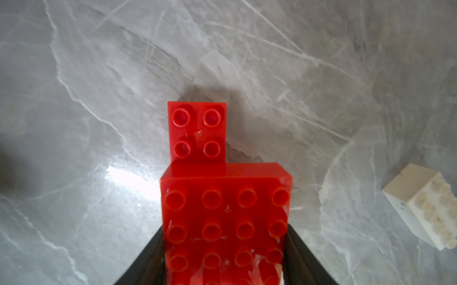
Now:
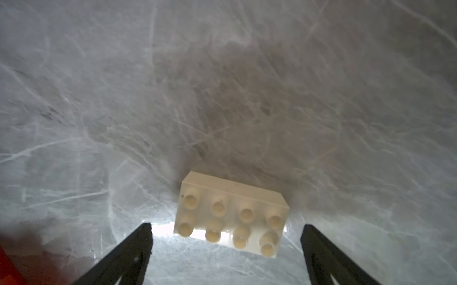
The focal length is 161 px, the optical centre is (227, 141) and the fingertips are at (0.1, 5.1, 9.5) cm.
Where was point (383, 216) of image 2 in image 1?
out of view
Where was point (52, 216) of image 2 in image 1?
[290, 130]
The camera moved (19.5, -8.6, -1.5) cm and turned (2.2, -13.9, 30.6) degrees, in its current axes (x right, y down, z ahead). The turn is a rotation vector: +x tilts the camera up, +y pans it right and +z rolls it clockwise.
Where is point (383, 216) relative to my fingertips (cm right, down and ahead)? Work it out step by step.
Same point in image 1: out of view, so can't triangulate
Depth ≈ 11.1 cm
Right of the camera ≈ 10.8 cm
Down from the camera ≈ 4.8 cm
From the fingertips = (right, down, depth) - fingertips = (10.8, 4.8, 11.1) - (0.1, 5.1, 9.5) = (10.7, -0.3, 1.6) cm
Is that point where the fingertips would close? no
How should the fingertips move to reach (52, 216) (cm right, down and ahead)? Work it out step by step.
Same point in image 1: (290, 130)
Lens distortion: small
With the camera's turn undone = (290, 130) rotated by (-2.2, 13.9, -30.6) degrees = (323, 90)
Shift in x = 323 - 52 = 271 px
Pixels from centre = 323 - 227 = 96 px
Depth = (focal length * move right - pixels from centre * move ahead) / shift = (161 * 19.5 - 96 * (-1.5)) / 271 = (3139.5 - (-144)) / 271 = 3283.5 / 271 = 12.1 cm
Right of the camera ≈ -13.3 cm
Down from the camera ≈ 5.3 cm
From the fingertips = (right, down, depth) - fingertips = (-13.3, 5.3, 12.1) - (0.1, 5.1, 9.5) = (-13.4, 0.2, 2.6) cm
Is that point where the fingertips would close? no
